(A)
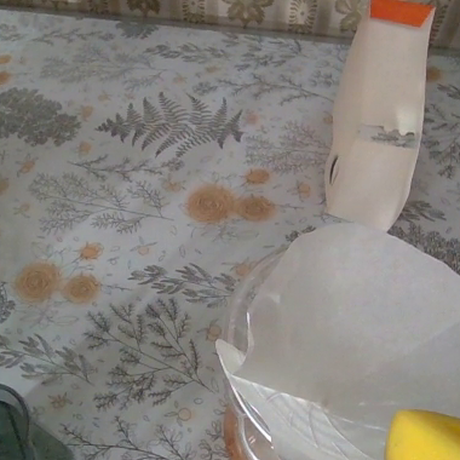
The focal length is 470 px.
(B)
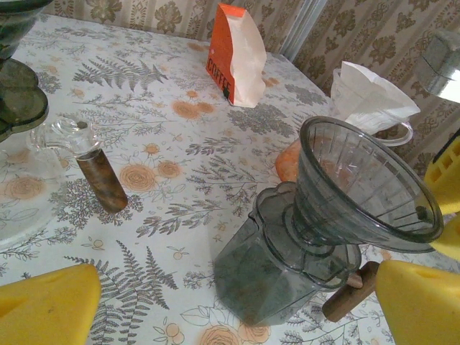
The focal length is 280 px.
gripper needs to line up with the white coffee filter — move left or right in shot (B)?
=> right
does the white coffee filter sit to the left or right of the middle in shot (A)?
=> right
